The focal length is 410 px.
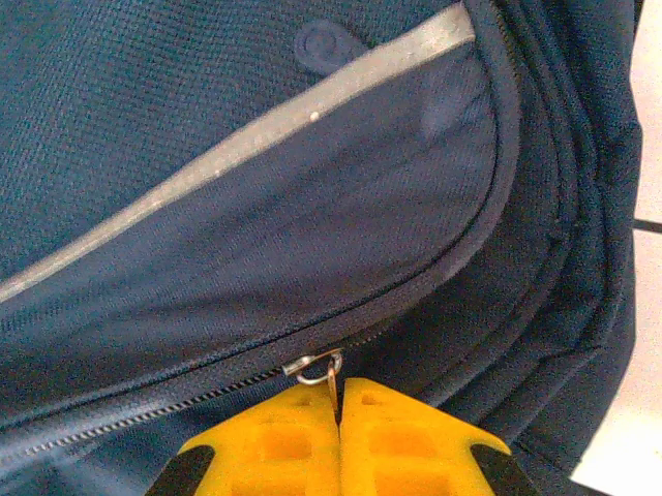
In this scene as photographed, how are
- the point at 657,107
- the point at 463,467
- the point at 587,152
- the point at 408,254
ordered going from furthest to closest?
the point at 657,107
the point at 587,152
the point at 408,254
the point at 463,467

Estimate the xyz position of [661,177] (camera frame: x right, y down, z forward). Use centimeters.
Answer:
(12.4, -2.8, 15.2)

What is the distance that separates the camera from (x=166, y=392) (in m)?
0.085

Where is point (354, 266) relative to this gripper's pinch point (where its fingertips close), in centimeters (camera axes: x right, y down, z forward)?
(0.4, -3.1, 0.6)

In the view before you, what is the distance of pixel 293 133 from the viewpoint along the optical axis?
102 mm

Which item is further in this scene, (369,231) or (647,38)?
(647,38)

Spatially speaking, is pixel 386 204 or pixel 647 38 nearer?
pixel 386 204

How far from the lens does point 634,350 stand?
5.79 inches

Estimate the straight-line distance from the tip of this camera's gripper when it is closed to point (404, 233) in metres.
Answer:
0.044

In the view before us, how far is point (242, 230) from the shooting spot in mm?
103

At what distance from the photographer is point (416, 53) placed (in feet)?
0.332

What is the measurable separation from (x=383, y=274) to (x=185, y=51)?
0.077 meters

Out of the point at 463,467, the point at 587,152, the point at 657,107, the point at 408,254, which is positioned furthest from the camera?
the point at 657,107

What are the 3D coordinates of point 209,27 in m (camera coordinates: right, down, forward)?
(-0.031, -0.058, 0.105)

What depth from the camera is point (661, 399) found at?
143 millimetres

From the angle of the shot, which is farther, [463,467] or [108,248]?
[108,248]

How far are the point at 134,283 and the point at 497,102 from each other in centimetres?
10.5

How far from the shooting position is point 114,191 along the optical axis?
10.6cm

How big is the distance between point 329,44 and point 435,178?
0.143 ft

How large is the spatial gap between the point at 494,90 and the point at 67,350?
0.434 feet

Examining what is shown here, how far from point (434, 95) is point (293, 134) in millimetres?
37

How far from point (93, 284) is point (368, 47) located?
0.094 metres

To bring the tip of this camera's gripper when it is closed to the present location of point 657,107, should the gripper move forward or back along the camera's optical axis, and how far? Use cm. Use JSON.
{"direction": "forward", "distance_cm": 6.2}

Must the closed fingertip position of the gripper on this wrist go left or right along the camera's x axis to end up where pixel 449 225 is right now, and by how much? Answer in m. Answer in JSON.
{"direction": "right", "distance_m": 0.028}

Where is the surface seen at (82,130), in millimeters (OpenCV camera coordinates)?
(-65, -32, 106)

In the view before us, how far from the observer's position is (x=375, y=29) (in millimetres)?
103

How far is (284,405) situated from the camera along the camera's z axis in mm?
77
